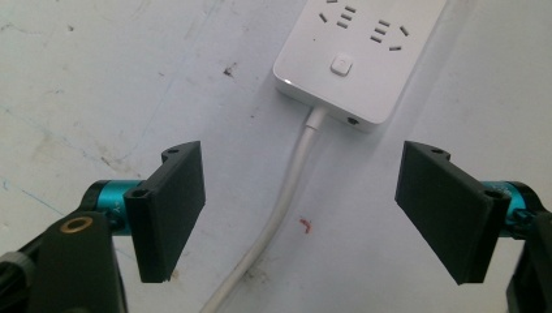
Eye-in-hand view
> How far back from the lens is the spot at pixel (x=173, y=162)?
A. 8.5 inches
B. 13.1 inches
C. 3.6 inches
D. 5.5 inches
C
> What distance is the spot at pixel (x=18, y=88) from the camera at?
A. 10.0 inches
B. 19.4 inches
A
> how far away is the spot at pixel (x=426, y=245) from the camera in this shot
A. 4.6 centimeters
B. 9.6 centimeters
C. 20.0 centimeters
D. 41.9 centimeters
C
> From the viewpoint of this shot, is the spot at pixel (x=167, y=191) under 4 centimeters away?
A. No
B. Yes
A
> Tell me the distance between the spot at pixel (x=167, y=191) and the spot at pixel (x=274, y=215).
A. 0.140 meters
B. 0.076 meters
A
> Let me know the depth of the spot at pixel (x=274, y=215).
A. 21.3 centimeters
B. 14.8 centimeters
A
